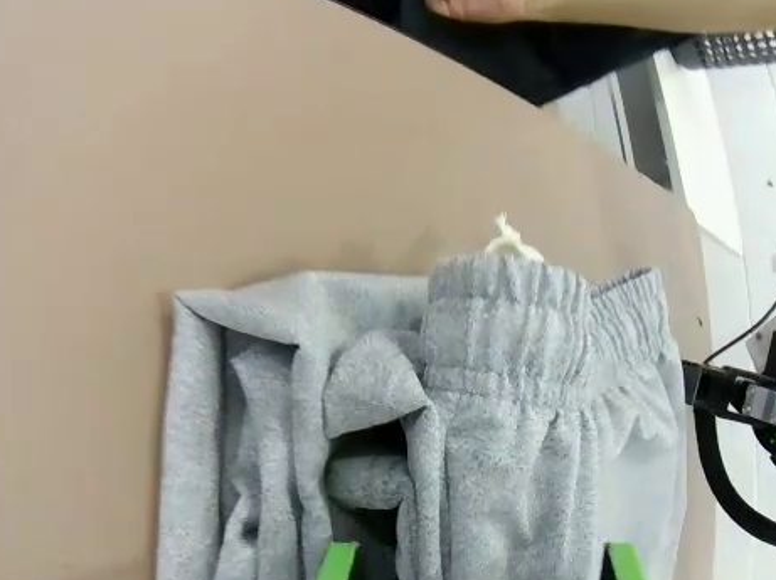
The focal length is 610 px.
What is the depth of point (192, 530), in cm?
15.6
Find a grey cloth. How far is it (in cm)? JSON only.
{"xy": [488, 406], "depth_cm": 15.1}
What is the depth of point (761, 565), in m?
1.53
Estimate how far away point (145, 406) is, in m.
0.15
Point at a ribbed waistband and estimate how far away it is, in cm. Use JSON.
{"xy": [519, 326], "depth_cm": 15.2}
